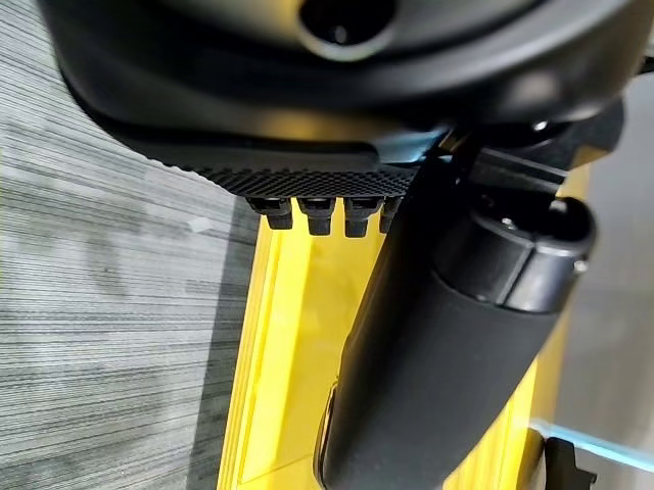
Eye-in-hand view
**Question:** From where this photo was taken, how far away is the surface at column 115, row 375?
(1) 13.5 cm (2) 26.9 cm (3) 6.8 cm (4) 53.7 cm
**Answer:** 4

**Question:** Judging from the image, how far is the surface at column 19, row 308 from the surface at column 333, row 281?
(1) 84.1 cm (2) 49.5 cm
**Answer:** 2

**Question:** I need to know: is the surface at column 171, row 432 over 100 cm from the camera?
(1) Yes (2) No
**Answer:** 2

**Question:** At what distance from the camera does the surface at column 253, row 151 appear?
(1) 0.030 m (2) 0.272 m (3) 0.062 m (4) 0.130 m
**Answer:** 3

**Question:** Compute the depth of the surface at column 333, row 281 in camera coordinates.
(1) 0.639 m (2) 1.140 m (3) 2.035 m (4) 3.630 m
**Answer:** 1

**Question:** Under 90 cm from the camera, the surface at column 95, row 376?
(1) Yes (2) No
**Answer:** 1

